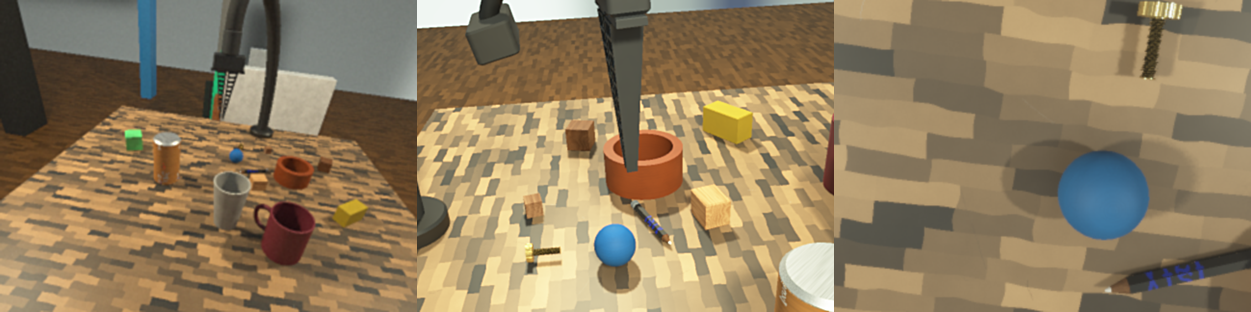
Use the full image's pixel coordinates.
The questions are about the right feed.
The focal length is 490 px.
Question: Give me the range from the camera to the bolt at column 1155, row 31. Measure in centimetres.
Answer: 23.2 cm.

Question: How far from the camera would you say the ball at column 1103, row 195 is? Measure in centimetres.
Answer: 21.9 cm.

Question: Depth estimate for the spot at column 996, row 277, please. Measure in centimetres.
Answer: 27.0 cm.

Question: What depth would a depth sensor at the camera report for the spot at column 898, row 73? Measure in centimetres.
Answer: 23.6 cm.

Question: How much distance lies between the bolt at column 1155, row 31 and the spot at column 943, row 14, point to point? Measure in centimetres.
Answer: 10.1 cm.

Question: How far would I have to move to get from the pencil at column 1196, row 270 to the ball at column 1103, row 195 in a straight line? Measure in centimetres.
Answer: 8.5 cm.

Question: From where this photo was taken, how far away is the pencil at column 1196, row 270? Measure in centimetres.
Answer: 26.9 cm.

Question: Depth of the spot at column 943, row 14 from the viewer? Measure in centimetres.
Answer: 23.1 cm.

